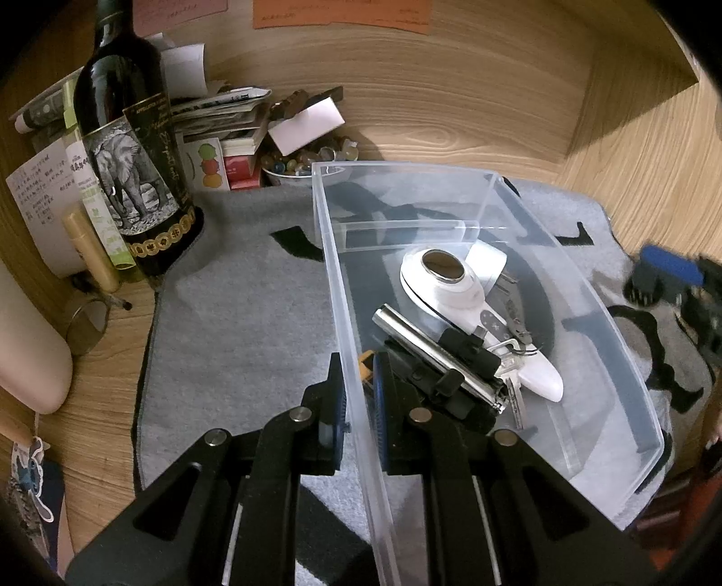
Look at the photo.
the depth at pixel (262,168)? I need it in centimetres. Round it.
25 cm
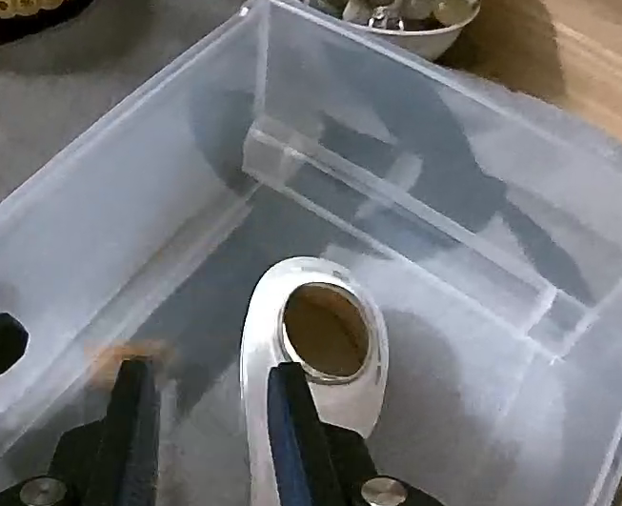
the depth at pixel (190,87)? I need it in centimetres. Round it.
18 cm
